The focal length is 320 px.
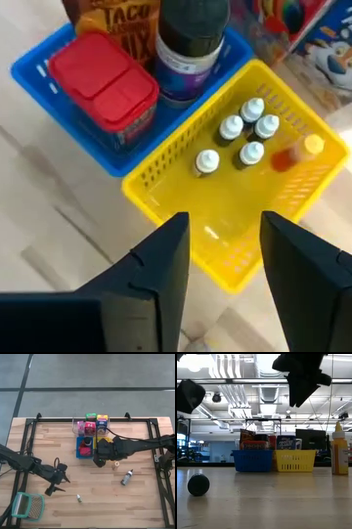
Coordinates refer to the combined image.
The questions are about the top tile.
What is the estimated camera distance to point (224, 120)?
0.871ft

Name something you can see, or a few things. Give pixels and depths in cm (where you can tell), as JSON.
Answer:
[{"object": "blue tray", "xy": [37, 67], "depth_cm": 24.5}, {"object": "dark jar", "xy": [195, 39], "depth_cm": 19.2}, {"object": "yellow tray", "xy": [320, 160]}, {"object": "red can", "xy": [102, 83], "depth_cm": 20.8}]

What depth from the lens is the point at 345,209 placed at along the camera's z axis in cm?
29.8

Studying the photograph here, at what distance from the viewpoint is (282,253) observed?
0.275 feet

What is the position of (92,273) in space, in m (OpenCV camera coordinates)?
(-0.068, 0.079, 0.266)

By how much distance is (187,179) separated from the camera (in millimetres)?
286

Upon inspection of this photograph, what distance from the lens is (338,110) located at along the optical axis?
0.300 meters

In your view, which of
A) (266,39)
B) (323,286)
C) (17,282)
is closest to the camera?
(323,286)

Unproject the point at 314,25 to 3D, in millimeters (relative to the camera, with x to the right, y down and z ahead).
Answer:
(116, -126, 257)

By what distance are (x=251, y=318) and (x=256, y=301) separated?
0.047 ft

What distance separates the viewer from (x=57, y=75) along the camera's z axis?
0.687 ft

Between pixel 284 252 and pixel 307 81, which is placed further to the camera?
pixel 307 81

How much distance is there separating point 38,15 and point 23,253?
0.215m

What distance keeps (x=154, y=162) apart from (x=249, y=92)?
0.352ft

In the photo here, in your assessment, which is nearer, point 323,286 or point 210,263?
point 323,286

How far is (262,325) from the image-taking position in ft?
0.887

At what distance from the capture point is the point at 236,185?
11.43 inches

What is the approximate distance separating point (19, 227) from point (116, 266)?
230mm
